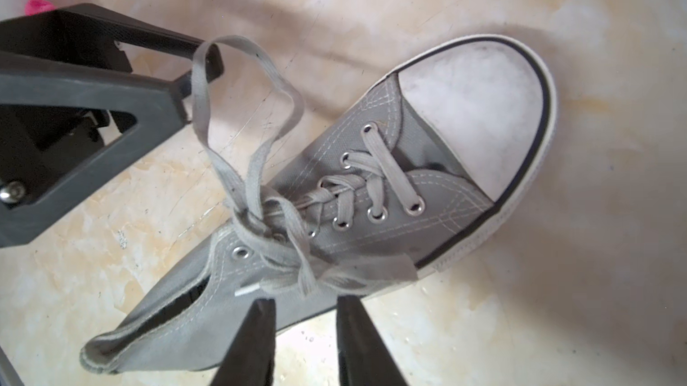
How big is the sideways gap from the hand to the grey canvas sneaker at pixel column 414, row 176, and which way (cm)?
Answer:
right: 5.0 cm
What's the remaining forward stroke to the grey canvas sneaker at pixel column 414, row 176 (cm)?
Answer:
roughly 5.6 cm
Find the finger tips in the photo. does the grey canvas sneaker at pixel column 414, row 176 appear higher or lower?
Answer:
higher
